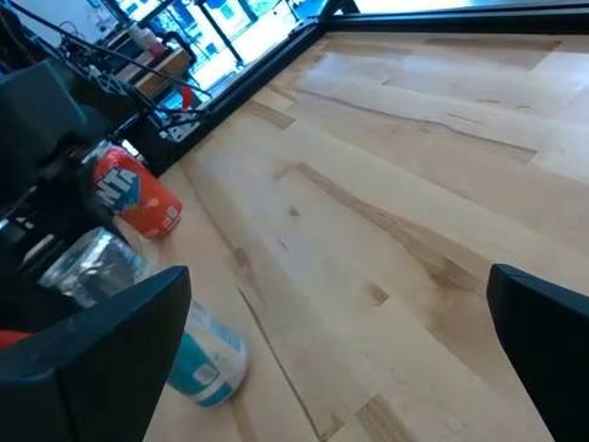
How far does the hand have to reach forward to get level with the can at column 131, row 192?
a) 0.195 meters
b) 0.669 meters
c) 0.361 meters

c

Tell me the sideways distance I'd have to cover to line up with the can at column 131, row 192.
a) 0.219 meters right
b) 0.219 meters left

b

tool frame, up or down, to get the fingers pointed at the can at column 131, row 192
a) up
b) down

b

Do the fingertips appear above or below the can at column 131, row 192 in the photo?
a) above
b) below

b

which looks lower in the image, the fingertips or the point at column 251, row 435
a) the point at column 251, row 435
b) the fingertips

a

